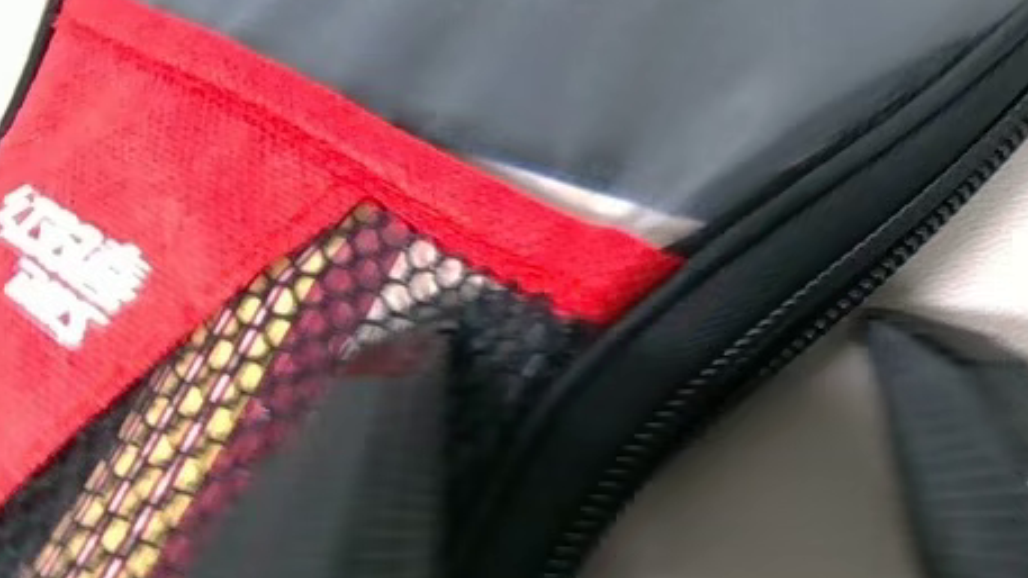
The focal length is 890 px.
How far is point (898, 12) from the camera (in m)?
0.10
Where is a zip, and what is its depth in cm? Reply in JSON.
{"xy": [633, 466], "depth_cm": 9.4}
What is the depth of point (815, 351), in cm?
10.2
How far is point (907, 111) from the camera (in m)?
0.10
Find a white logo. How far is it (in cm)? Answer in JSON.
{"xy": [77, 275], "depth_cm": 12.5}
